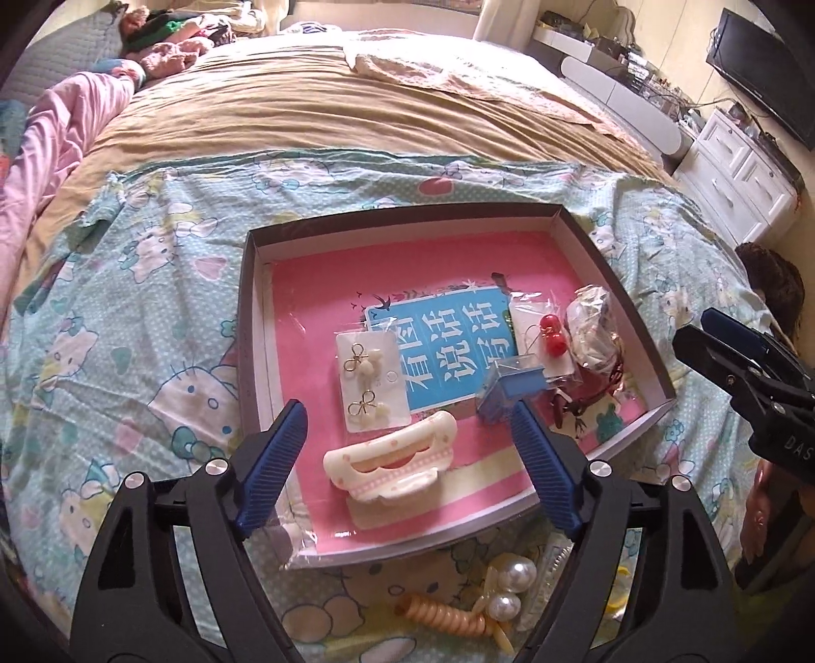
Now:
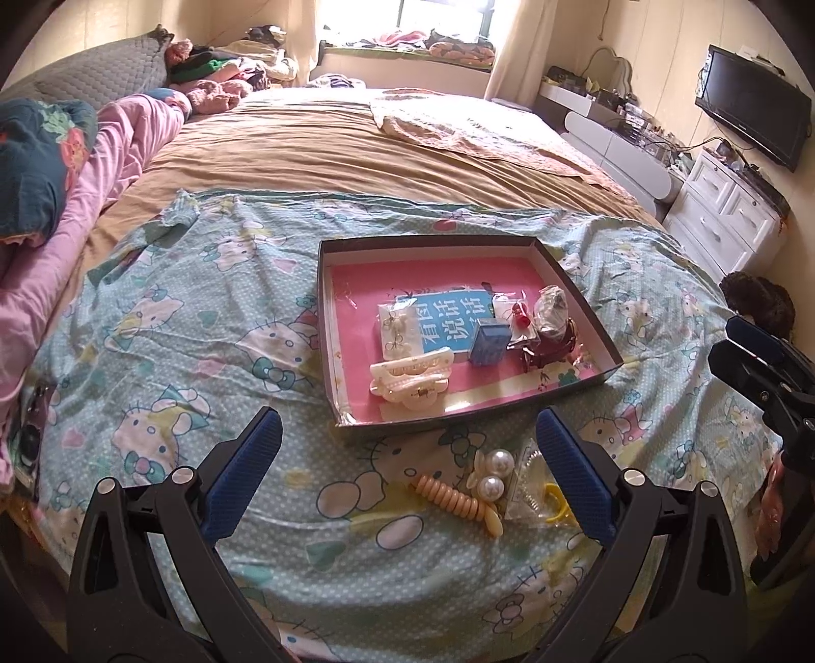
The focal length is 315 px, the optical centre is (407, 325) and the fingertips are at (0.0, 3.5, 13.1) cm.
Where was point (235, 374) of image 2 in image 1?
[153, 452]
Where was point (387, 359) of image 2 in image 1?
[352, 436]
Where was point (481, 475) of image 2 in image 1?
[491, 591]
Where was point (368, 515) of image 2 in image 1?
[346, 641]
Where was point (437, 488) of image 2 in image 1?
[434, 613]
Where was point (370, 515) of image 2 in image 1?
[349, 640]
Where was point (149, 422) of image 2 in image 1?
[82, 512]
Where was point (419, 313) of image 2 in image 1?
[401, 336]
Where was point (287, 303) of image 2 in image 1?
[208, 334]
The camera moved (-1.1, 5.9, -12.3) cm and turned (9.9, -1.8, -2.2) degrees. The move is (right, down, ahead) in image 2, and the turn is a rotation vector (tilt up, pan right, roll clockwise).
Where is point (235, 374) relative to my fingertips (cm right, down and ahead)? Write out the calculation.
In image 1: (153, 452)
Lens distortion: too large to triangulate
Depth ≈ 26.1 cm
Right of the camera ≈ -16.1 cm
Down from the camera ≈ 4.5 cm
From the fingertips = (right, down, depth) − fingertips = (-16.1, 4.5, 26.1) − (0.0, 3.5, 13.1) = (-16.1, 1.0, 13.0) cm
Between the fingers? no
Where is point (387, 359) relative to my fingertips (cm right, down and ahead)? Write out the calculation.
In image 1: (352, 436)
Lens distortion: small
Without the rotation = (352, 436) rotated by (-9.9, 1.8, 2.2) degrees = (353, 499)
Shift in y = 499 − 359 = 140 px
Pixels from centre = 499 − 325 = 174 px
Depth = (focal length × move down − pixels from centre × move ahead) / shift = (315 × 5.9 − 174 × (-12.3)) / 140 = (1858.5 − (-2140.2)) / 140 = 3998.7 / 140 = 28.6 cm
Right of the camera = (x − centre x) × depth / focal length = (387 − 407) × 28.6 / 315 = -1.8 cm
Down from the camera = (y − centre y) × depth / focal length = (359 − 325) × 28.6 / 315 = 3.1 cm
From the fingertips = (right, down, depth) − fingertips = (-1.8, 3.1, 28.6) − (0.0, 3.5, 13.1) = (-1.8, -0.4, 15.5) cm
Between the fingers? no
